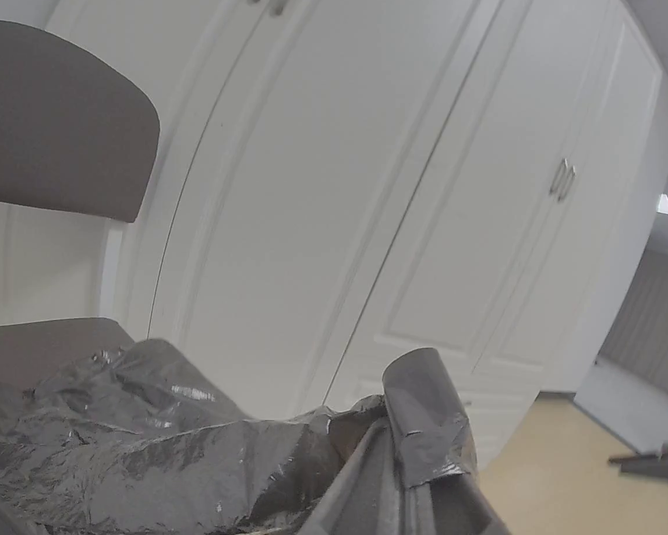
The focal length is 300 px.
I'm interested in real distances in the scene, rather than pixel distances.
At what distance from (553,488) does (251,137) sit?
1.648 metres

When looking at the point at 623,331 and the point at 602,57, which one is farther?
the point at 623,331

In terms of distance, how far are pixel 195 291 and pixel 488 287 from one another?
0.660m

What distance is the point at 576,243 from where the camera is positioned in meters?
0.723

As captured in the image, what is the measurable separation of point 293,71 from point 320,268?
363 mm

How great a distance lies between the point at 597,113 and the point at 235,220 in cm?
100.1

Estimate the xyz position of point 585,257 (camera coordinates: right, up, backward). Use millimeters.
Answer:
(797, 34, -750)

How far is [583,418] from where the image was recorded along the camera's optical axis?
5.412ft

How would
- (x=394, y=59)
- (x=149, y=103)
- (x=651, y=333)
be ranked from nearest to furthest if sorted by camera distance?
(x=149, y=103)
(x=394, y=59)
(x=651, y=333)

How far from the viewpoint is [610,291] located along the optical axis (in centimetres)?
168.2

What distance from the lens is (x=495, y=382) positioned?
812 mm

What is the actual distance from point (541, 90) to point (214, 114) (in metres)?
0.727

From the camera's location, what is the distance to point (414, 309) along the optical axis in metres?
0.666

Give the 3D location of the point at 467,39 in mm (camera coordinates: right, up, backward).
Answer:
(255, 485, -497)

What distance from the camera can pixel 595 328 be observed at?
1.758 m

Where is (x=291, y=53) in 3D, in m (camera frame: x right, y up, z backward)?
(-0.089, 0.366, -0.464)

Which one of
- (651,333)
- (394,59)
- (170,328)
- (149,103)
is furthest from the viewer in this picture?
(651,333)

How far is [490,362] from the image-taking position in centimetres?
77.7

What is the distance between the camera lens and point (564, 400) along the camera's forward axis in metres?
1.913

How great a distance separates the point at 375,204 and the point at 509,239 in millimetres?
369

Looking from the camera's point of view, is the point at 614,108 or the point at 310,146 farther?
the point at 614,108

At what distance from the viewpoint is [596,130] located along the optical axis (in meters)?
0.617
